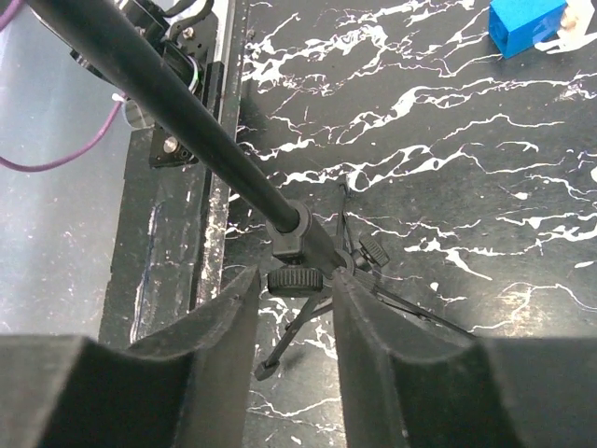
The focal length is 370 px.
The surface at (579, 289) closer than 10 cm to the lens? nope
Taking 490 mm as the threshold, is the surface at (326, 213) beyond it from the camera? nope
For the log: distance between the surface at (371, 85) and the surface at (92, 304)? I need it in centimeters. 38.7
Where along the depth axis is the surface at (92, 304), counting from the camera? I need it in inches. 16.6
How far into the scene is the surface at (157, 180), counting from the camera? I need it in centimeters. 42.4
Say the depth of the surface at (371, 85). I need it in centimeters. 33.6
